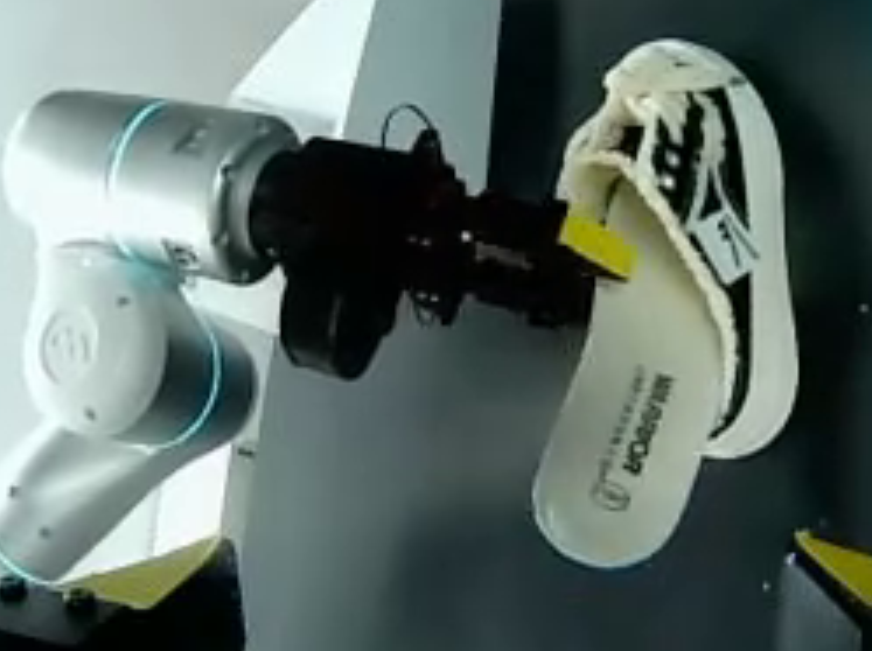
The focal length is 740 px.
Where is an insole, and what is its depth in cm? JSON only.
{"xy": [618, 474], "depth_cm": 30.4}
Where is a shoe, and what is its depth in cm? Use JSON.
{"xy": [688, 134], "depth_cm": 36.8}
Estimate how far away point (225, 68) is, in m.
1.845
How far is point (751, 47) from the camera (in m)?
0.444
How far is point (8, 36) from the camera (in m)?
1.417
